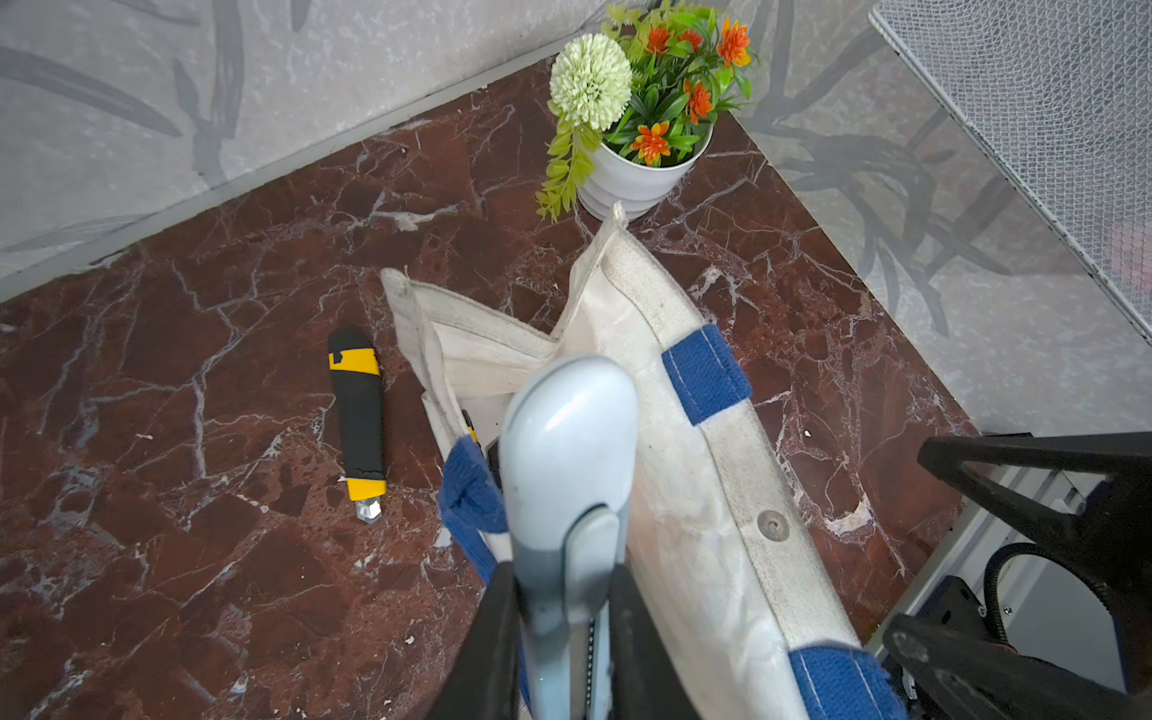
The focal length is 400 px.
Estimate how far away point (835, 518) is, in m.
0.43
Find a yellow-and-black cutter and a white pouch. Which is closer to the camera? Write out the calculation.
Yellow-and-black cutter: pixel (354, 366), depth ~ 35.9 cm
White pouch: pixel (738, 593), depth ~ 20.4 cm
Compare the depths: 20.4 < 35.9
Answer: white pouch
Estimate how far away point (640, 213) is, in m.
0.45
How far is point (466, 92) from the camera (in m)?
0.48
